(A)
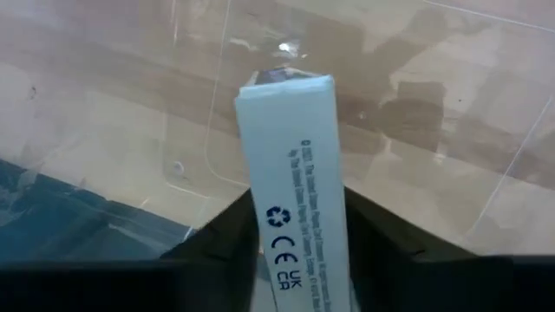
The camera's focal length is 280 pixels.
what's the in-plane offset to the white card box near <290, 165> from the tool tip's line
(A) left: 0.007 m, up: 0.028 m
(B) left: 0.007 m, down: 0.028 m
A
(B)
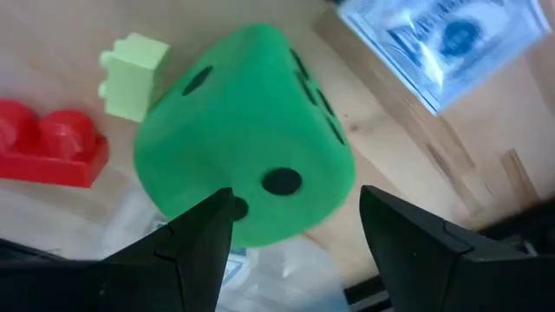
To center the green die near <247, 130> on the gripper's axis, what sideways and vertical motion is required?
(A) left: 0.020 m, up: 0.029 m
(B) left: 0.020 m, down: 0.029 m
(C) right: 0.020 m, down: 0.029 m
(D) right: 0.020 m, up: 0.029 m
A
